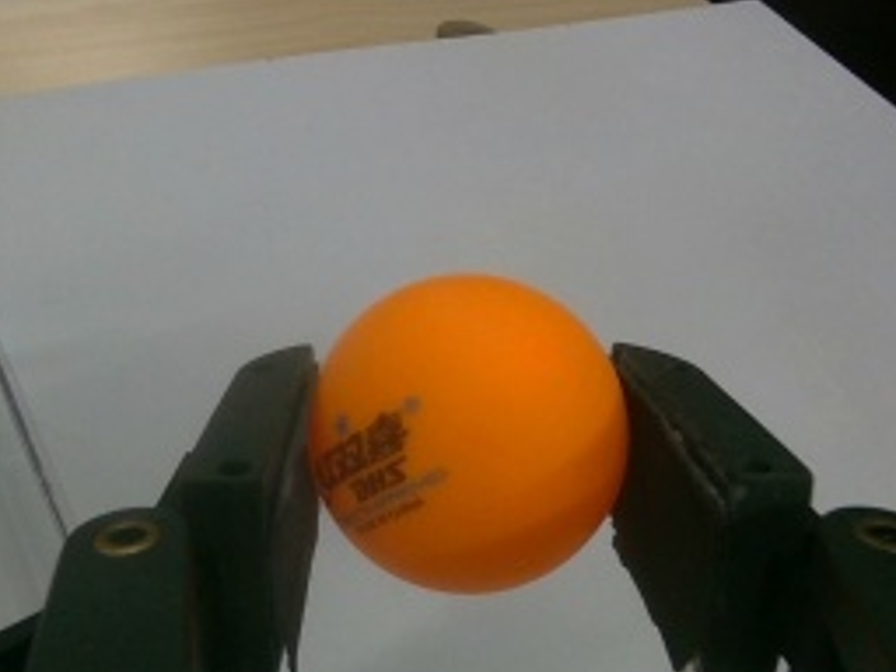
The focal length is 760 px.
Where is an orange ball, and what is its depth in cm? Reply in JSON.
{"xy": [467, 411], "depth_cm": 7.0}
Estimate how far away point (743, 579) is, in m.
0.067
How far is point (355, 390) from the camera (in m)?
0.077
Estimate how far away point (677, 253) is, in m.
0.340
